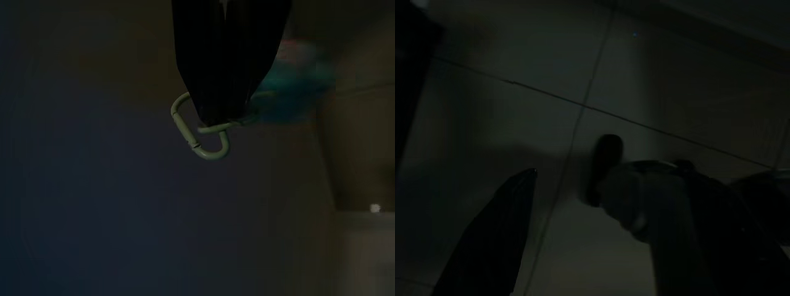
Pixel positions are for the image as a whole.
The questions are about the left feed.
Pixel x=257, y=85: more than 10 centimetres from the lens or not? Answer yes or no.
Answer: no
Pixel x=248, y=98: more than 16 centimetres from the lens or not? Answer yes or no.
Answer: no
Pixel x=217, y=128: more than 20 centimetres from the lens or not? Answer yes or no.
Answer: no
